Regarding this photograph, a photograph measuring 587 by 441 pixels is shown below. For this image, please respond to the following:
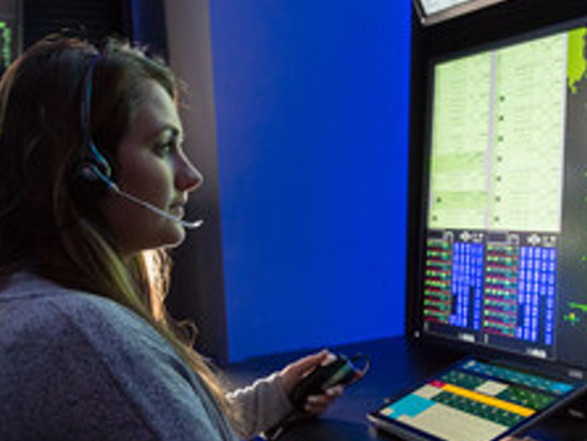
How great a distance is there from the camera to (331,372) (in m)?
1.05

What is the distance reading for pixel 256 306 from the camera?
5.26 ft

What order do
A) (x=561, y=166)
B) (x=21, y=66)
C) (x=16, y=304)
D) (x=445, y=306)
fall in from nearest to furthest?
(x=16, y=304), (x=21, y=66), (x=561, y=166), (x=445, y=306)

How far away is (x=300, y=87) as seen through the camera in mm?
1630

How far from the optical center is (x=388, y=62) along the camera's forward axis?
5.68ft

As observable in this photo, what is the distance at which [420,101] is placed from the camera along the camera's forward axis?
1.66 m

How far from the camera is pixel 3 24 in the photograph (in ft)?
5.64

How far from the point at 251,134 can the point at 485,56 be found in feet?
1.89

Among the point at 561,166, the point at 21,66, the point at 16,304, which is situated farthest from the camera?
the point at 561,166

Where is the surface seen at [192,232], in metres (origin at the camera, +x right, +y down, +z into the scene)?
(-0.23, 0.03, 1.70)

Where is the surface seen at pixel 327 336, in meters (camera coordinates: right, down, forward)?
(0.08, 0.28, 1.69)

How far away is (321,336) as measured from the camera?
169cm

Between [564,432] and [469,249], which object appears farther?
[469,249]

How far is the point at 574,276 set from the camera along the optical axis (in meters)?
1.02

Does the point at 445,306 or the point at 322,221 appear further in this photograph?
the point at 322,221

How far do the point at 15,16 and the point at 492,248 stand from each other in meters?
1.22

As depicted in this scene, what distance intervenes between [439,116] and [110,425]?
2.97ft

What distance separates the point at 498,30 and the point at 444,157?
38 cm

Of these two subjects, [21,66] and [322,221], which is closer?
[21,66]

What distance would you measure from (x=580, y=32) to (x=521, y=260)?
1.20ft

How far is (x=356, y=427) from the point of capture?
99 cm

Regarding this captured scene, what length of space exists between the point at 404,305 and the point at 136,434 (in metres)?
1.23

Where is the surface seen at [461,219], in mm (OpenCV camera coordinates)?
(304, -3, 1249)
